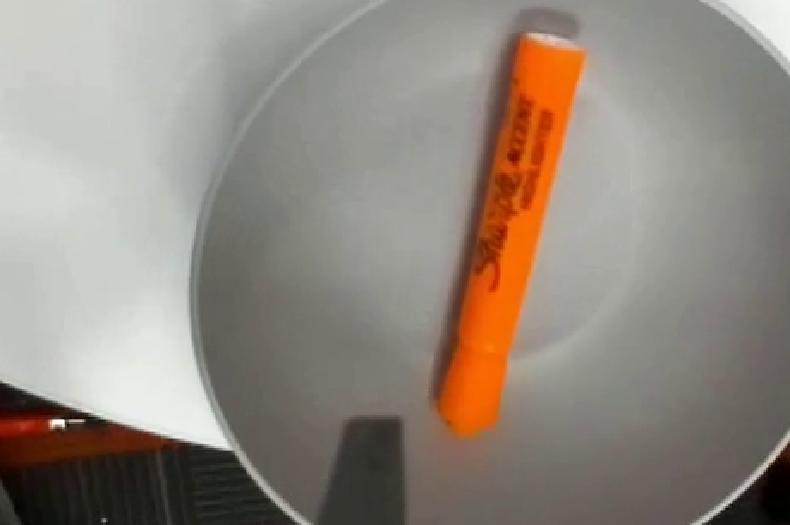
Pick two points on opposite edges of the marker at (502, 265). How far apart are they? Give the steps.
True span: about 12.0 cm
Endpoints: (465, 435), (554, 36)
Span in pixels = sqrt((554 - 465)^2 + (435 - 36)^2) = 409 px
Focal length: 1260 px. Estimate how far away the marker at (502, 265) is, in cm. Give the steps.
Depth = focal length * true span / span in pixels = 1260 * 12.0 / 409 = 37.0 cm
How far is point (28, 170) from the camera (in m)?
0.345
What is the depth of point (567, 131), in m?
0.370
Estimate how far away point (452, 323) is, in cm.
38.3
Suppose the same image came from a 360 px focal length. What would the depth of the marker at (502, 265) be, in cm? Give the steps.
Depth = focal length * true span / span in pixels = 360 * 12.0 / 409 = 10.6 cm
